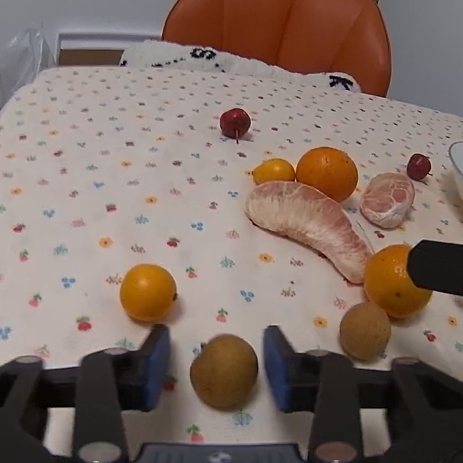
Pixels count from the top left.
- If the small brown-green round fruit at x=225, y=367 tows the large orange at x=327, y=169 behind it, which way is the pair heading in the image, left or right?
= left
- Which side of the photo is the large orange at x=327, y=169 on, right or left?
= right
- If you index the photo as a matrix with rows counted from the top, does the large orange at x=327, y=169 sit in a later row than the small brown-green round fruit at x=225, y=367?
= no
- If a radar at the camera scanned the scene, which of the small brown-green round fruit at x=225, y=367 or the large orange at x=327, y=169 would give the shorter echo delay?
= the small brown-green round fruit
